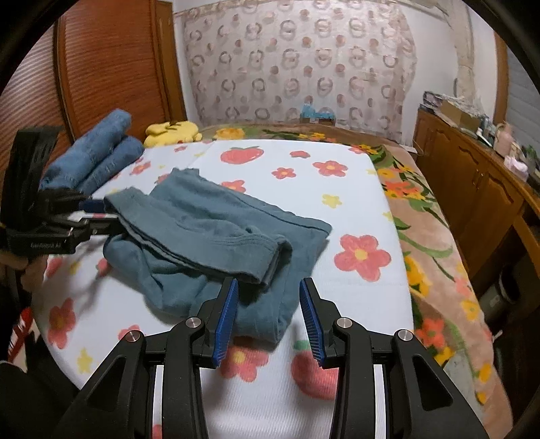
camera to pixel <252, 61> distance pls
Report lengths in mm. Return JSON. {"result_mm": 1463}
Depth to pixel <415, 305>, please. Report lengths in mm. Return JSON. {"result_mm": 363}
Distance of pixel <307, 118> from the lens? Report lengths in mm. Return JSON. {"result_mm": 1635}
